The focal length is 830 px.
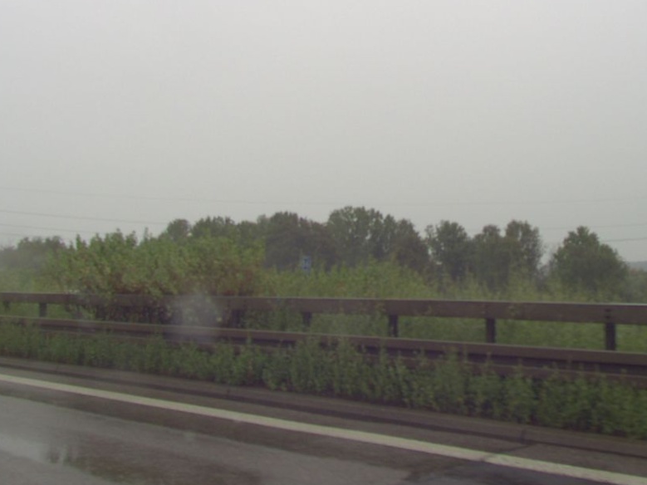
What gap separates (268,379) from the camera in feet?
32.9

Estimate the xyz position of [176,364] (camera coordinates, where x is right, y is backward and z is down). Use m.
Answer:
(-1.94, -11.07, 1.58)

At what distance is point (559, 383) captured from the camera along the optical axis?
7555 mm

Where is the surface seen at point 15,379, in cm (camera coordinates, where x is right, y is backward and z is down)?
(-429, -1167, 185)

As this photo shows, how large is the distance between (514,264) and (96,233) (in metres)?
7.87

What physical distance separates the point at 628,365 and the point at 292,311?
14.4ft

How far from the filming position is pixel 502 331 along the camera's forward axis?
862 centimetres

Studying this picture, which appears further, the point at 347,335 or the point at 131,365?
the point at 131,365

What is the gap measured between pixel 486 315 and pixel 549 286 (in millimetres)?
2008

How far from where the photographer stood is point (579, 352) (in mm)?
7422

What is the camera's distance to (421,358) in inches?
334

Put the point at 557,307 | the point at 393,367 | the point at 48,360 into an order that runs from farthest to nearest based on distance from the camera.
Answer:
the point at 48,360, the point at 393,367, the point at 557,307

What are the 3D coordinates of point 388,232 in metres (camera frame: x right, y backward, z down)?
(0.92, -11.69, -0.14)

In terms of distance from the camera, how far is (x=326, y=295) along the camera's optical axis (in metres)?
11.5

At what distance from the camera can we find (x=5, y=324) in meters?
14.6

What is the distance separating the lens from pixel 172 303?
11.7 meters

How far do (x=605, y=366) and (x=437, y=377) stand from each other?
2.11m

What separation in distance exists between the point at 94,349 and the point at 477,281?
6.14 metres

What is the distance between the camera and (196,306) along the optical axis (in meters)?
11.3

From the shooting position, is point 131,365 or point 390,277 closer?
point 390,277

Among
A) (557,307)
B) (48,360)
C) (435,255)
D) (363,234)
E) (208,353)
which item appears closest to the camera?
(557,307)

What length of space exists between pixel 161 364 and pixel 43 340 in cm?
346

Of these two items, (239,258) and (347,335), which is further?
(239,258)
